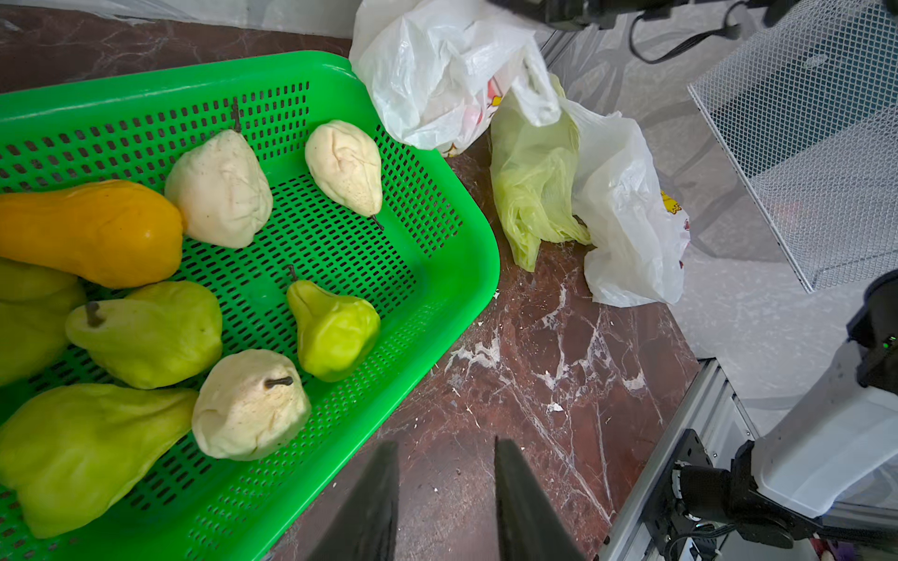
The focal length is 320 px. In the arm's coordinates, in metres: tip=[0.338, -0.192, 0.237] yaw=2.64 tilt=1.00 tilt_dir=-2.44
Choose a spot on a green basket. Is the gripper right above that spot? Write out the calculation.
Green basket: at (476, 252)
Going straight down, the gripper lands at: (346, 446)
Offset right in the image ≈ 0.109 m
Offset up in the image ≈ 0.163 m
Image right, in the arm's axes = (cos(yaw), sin(yaw)) = (cos(2.64), sin(2.64)) = (-0.877, 0.481)
Image up, in the arm's axes = (-sin(yaw), cos(yaw)) = (-0.481, -0.877)
Move = offset right · image right + offset up · image up = 0.109 · (-0.877, 0.481) + 0.163 · (-0.481, -0.877) = (-0.174, -0.091) m
Goal = tip + move = (0.338, -0.192) + (-0.174, -0.091) = (0.164, -0.283) m
Distance to move = √((-0.174)² + (-0.091)²) = 0.196 m
Lined up (within 0.02 m)? 0.196 ≥ 0.02, so no
